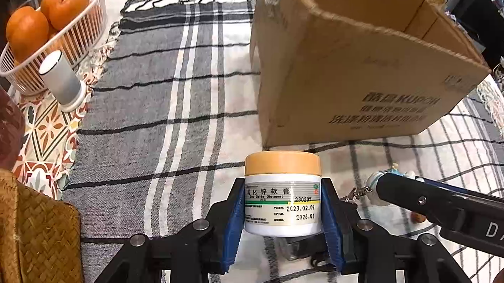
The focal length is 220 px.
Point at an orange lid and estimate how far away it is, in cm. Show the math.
Location: (262, 163)
Edge pixels: (245, 163), (320, 163)
Span in pixels = 320 - 245 = 75 px
True span ≈ 3.6 cm
Distance from the camera = focal length * true span / span in pixels = 220 * 3.6 / 75 = 10.6 cm
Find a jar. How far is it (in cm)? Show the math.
Location: (281, 180)
Edge pixels: (245, 193), (320, 193)
Span in pixels = 320 - 245 = 75 px
True span ≈ 3.5 cm
Distance from the camera = focal length * true span / span in pixels = 220 * 3.5 / 75 = 10.3 cm
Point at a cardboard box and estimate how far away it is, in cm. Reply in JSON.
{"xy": [359, 58], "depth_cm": 12.0}
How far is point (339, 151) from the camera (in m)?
0.236
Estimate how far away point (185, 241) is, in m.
0.066
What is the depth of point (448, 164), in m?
0.268
